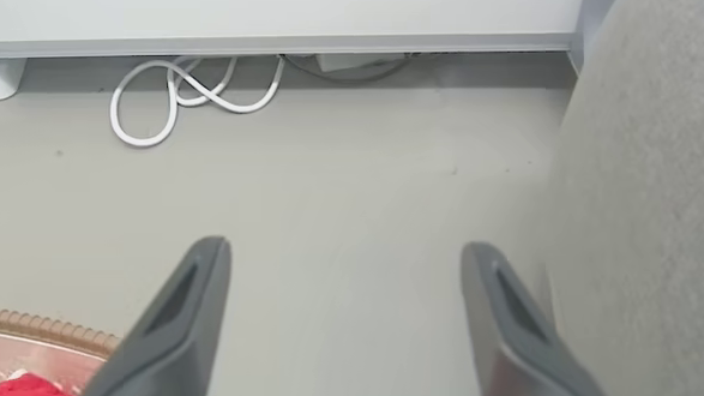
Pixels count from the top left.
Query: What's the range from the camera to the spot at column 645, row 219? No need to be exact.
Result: around 22 centimetres
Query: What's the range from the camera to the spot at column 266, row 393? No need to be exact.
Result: around 44 centimetres
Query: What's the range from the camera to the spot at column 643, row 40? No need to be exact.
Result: around 24 centimetres
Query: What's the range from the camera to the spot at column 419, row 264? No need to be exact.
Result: around 51 centimetres
